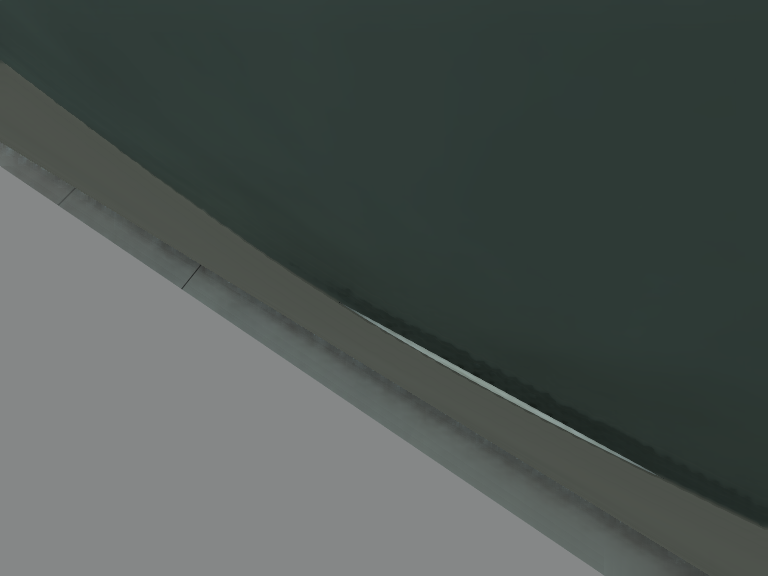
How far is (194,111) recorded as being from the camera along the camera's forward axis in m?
0.256

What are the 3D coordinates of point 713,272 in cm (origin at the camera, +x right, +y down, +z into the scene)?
(13.3, -0.6, 12.5)

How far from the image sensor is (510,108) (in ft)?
0.363

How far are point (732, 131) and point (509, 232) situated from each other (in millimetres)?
93

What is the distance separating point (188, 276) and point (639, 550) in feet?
4.409

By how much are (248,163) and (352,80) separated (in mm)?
193

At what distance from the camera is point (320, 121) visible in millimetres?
177

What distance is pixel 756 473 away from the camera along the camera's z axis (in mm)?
290

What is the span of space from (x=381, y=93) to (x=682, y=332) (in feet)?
0.653

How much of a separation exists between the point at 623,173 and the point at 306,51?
13.8 centimetres

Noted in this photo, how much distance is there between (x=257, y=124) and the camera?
0.717 feet

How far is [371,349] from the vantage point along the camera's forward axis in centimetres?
4.6

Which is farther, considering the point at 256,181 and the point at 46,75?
the point at 46,75

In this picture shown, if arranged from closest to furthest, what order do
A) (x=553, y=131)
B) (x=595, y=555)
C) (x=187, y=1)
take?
(x=553, y=131)
(x=187, y=1)
(x=595, y=555)

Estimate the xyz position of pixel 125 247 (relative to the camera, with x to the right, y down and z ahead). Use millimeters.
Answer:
(-966, -151, 1159)

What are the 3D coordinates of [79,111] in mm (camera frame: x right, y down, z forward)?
(-473, -274, 482)

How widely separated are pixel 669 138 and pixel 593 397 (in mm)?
347

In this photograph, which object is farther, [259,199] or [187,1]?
[259,199]

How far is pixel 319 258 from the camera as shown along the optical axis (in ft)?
1.580

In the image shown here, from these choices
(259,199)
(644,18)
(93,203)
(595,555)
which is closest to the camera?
(644,18)

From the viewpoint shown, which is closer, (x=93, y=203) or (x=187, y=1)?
(x=187, y=1)

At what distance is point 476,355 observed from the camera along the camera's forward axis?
1.595 ft

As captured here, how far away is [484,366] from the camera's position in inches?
20.74
